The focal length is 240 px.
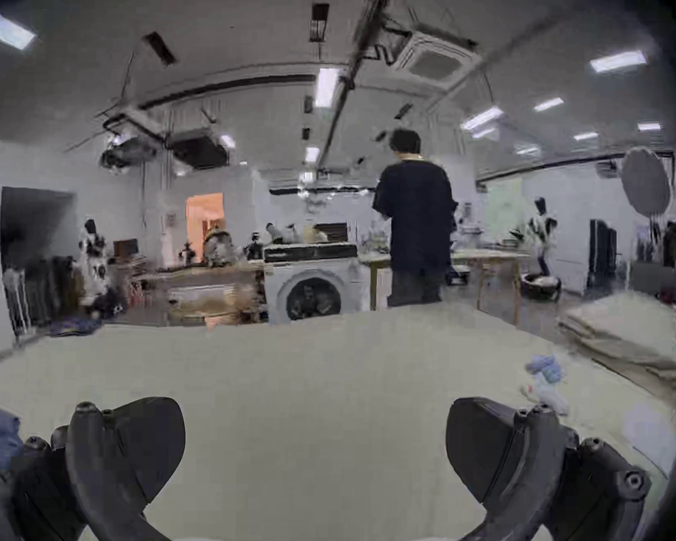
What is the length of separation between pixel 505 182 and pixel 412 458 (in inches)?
219.73

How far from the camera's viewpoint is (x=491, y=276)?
4331 millimetres

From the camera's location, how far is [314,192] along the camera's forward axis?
28.024 feet

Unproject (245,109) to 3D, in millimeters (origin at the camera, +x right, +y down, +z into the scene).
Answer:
(-2734, -5108, 5870)

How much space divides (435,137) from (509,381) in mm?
7443

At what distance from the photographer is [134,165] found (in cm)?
420.7

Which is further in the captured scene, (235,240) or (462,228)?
(235,240)

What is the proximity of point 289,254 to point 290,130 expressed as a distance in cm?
836.2

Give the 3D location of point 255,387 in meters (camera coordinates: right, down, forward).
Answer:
(-0.182, 0.263, 0.461)

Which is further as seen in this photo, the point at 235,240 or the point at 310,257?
the point at 235,240

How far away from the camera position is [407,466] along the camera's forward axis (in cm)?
25.7

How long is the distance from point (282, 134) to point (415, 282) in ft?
29.304

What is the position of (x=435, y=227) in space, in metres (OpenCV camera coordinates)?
(0.547, -0.244, 1.238)

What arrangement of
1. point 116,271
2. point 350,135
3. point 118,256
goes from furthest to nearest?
1. point 350,135
2. point 118,256
3. point 116,271

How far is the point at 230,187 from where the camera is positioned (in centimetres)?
567.6

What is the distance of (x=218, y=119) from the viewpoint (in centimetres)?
595.2

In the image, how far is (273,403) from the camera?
410 mm

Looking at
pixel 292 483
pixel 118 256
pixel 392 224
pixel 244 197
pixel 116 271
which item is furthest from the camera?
pixel 244 197

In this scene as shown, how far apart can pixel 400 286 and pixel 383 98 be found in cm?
725.0

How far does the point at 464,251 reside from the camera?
88.63 inches

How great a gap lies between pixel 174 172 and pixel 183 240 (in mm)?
2037

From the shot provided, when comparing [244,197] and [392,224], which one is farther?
[244,197]

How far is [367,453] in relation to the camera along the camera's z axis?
290 millimetres
